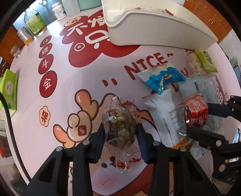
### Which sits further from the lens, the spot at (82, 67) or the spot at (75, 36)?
the spot at (75, 36)

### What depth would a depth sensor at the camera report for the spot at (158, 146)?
70 mm

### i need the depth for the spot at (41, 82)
148 mm

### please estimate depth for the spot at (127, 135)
93 mm

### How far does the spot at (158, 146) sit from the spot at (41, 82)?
235 mm

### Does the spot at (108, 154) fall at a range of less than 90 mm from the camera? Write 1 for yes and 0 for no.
0

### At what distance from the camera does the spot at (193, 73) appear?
145 mm

